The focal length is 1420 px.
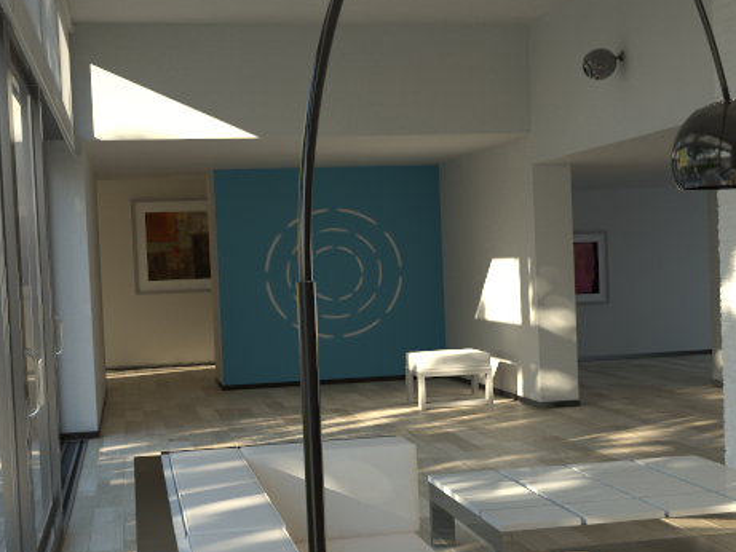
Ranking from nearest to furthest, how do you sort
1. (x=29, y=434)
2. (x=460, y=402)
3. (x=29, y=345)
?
(x=29, y=434), (x=29, y=345), (x=460, y=402)

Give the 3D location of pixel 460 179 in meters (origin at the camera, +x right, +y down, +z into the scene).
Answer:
(0.90, -0.93, 13.66)

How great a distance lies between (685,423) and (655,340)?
6401 mm

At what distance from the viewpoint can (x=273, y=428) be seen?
10759 mm

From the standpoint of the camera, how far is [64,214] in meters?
10.6

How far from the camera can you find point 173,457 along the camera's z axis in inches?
174

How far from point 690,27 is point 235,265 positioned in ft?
23.5

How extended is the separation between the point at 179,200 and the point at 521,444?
9.63 m

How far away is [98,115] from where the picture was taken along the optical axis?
10.7m

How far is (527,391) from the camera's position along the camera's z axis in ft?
38.0

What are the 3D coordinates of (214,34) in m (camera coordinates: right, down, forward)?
(-1.14, -1.81, 10.80)

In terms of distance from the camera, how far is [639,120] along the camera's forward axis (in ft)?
28.9

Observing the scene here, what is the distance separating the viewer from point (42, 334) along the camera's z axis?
6.72 metres

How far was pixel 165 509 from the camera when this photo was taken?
3501mm

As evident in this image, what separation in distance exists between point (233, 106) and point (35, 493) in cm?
548

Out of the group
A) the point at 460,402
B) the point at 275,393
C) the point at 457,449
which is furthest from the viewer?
the point at 275,393

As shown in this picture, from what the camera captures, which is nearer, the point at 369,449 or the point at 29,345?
the point at 369,449

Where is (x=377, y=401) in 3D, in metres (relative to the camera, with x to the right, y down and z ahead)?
(0.09, 1.10, 12.47)

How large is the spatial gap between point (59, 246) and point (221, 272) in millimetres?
3715

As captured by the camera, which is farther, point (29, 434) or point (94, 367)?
point (94, 367)

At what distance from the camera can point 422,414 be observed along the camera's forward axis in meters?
11.3

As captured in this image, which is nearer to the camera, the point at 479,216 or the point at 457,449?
the point at 457,449

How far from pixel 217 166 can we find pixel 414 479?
31.7ft
